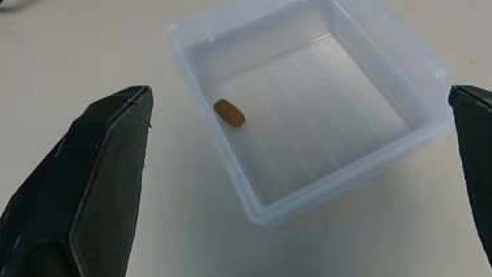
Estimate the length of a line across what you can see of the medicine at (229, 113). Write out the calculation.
Physical size: about 2.0 cm
Opposite edges: (217, 102), (242, 124)
Size in the image = sqrt((242 - 217)^2 + (124 - 102)^2) = 33 px
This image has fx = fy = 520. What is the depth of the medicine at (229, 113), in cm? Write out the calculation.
Distance from the camera = focal length * physical size / size in the image = 520 * 2.0 / 33 = 31.5 cm
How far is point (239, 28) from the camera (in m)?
0.311
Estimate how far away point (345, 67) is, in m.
0.319
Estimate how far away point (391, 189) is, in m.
0.260
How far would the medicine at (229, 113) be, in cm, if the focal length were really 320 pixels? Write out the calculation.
Distance from the camera = focal length * physical size / size in the image = 320 * 2.0 / 33 = 19.4 cm
